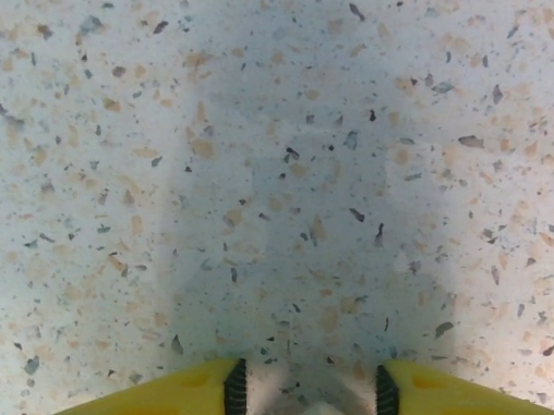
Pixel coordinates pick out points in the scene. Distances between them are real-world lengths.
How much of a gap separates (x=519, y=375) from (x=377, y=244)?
0.140 ft

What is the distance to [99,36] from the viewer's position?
0.090 m

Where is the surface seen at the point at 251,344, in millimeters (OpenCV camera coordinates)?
(-6, 30, 92)

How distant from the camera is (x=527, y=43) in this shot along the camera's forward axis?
0.083 metres

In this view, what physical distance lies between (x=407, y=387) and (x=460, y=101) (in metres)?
0.057

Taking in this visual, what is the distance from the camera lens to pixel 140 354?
0.094 meters

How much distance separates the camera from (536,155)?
0.275ft

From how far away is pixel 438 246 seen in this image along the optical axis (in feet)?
0.285

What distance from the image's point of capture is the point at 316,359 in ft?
0.298

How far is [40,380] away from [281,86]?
3.31 inches

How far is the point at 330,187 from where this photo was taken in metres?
0.088

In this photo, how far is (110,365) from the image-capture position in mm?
95

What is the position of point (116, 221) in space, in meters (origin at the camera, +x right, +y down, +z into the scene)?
(-0.034, 0.003, 0.093)

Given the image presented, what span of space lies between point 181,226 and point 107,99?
30mm

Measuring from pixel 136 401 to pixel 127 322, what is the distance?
26 millimetres

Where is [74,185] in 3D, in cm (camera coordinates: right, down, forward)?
(-4.3, -0.5, 9.3)

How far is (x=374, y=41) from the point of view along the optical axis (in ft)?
0.280

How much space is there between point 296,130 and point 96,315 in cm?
5.9
